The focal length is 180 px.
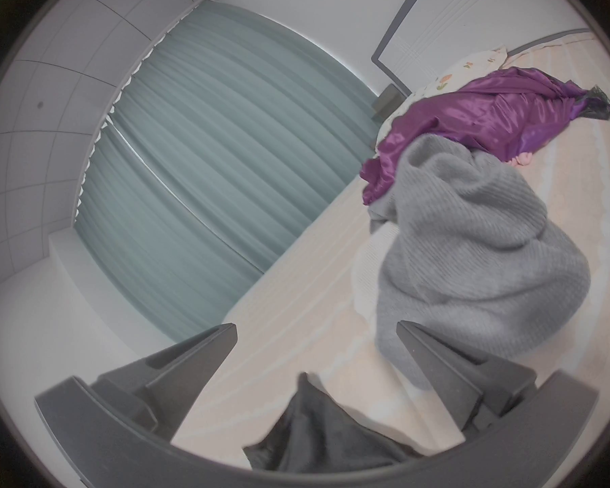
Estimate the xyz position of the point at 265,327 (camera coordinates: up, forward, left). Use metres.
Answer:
(-0.224, 0.445, 0.107)

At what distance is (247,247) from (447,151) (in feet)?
4.715

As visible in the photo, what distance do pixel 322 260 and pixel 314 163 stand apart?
100.9cm

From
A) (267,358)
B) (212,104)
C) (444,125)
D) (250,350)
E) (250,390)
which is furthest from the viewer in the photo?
(212,104)

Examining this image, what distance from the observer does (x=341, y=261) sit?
14.37 inches

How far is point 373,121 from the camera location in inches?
46.25

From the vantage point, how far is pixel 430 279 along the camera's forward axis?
87 mm

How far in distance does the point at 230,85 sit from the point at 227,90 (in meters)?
0.054

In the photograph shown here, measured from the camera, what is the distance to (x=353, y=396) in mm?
130

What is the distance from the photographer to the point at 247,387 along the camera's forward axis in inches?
11.04

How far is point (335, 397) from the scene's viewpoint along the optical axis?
0.143 m

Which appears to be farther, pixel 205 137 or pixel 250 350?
pixel 205 137

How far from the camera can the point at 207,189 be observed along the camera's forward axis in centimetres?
126.1

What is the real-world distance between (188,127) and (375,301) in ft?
5.617

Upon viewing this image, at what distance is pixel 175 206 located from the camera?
1.295 metres

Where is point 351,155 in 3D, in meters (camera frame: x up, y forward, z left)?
(0.687, 1.235, -0.355)

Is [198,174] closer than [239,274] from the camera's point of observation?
Yes

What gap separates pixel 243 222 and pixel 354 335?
131.0cm

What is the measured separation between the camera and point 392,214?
7.69 inches

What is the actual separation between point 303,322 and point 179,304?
190.8 centimetres

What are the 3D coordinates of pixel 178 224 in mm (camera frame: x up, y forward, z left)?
(163, 1341, 1115)

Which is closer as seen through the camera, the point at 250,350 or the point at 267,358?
the point at 267,358

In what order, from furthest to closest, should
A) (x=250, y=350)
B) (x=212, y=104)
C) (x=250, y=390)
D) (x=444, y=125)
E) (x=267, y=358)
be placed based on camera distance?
1. (x=212, y=104)
2. (x=250, y=350)
3. (x=267, y=358)
4. (x=250, y=390)
5. (x=444, y=125)
